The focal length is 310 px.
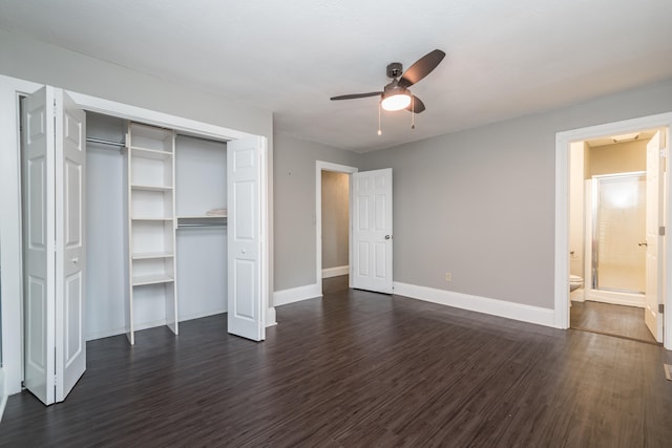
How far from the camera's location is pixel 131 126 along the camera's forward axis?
339 centimetres

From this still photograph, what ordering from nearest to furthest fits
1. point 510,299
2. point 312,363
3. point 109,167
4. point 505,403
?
1. point 505,403
2. point 312,363
3. point 109,167
4. point 510,299

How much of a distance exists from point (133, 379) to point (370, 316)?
2.72m

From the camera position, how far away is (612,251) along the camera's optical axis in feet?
16.5

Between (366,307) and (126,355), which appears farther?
(366,307)

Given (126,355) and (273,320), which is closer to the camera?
(126,355)

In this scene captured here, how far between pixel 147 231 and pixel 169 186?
631 mm

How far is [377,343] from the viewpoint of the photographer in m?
3.30

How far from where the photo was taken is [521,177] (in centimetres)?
406

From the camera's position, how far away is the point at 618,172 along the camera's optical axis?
4.95 metres

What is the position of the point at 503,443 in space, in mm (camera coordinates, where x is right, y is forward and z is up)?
(978, 1811, -1282)

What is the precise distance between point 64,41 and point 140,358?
2.76 m

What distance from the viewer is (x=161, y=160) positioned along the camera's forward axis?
12.5 ft

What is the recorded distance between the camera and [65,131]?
224 cm

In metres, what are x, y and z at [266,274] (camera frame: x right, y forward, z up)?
(-0.78, 3.47, -0.56)

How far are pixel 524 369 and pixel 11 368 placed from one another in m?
4.08

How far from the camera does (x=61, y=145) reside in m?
2.20

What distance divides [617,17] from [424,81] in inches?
54.5

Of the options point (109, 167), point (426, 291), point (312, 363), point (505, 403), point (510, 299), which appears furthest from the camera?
point (426, 291)

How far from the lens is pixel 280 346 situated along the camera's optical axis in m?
3.24

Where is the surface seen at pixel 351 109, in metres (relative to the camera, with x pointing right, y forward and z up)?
(0.19, 3.78, 1.40)

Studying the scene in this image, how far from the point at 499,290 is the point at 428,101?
269 centimetres

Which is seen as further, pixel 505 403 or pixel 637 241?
pixel 637 241
